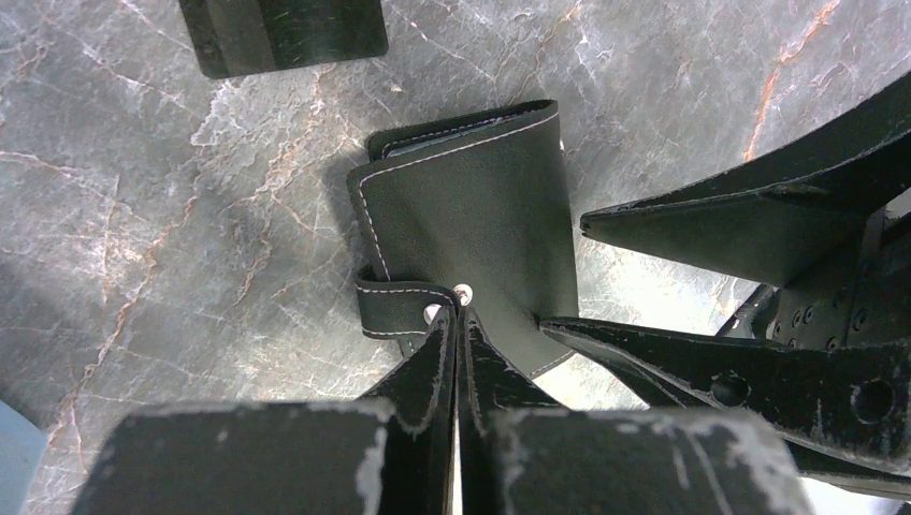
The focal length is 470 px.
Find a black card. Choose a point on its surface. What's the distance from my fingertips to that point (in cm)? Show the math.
Where the fingertips would meet: pixel (456, 317), depth ≈ 14.9 cm
Black card: pixel (257, 37), depth ≈ 12.8 cm
Forward = object depth − fingertip depth = 12.8 − 14.9 = -2.1 cm
Right of the fingertips ≈ -5.5 cm
Down from the fingertips ≈ -8.0 cm
Straight-line distance = √(forward² + right² + down²) = √((-2.1)² + (-5.5)² + (-8.0)²) = 9.9 cm
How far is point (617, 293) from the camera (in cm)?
22.5
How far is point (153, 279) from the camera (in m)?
0.133
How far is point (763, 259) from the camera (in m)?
0.161
